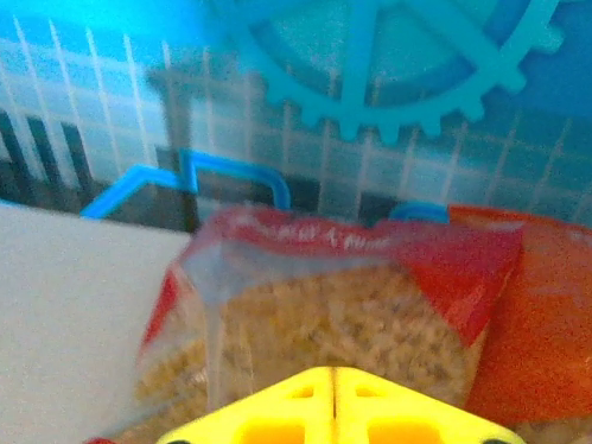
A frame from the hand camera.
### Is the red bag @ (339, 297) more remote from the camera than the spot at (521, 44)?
no

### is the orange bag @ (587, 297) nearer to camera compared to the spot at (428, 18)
yes

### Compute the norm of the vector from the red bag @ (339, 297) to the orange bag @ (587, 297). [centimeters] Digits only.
10.3

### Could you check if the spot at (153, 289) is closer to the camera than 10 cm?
no

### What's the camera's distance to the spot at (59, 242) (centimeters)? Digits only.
28.7

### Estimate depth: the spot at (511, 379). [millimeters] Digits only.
182

